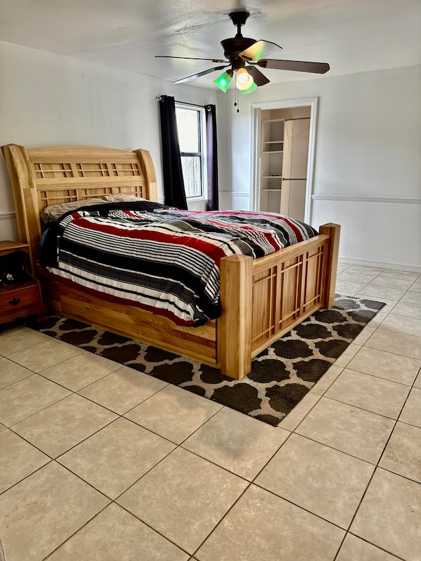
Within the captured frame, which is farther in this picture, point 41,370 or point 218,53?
point 218,53

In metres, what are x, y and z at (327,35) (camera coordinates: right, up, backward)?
(1.04, 2.18, -3.47)

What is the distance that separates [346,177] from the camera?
5387 mm

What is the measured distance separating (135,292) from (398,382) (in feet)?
6.16

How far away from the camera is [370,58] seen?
4.32m

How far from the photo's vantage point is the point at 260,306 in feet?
9.10

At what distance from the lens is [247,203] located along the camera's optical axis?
636 centimetres

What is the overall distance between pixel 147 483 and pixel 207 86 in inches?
217

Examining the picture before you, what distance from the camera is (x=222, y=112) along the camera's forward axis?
623cm

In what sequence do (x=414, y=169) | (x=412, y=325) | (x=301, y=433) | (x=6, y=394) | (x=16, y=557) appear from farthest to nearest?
(x=414, y=169) > (x=412, y=325) > (x=6, y=394) > (x=301, y=433) > (x=16, y=557)

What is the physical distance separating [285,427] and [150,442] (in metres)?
0.71

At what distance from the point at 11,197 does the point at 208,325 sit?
2.46 meters

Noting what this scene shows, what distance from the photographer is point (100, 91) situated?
14.5ft

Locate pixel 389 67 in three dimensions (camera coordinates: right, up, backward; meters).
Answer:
(2.17, 2.57, -4.72)

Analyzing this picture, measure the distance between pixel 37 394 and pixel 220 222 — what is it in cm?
189

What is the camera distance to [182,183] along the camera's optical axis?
5.44m

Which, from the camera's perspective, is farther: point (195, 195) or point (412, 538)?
point (195, 195)

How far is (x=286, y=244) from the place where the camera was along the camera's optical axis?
3.15 m

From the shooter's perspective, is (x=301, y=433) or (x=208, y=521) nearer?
(x=208, y=521)

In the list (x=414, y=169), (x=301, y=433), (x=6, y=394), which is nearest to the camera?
(x=301, y=433)

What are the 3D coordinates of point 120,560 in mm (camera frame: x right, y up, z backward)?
(-320, -998, -1392)

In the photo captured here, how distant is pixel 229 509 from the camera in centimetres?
159

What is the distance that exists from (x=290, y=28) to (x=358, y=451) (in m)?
3.26
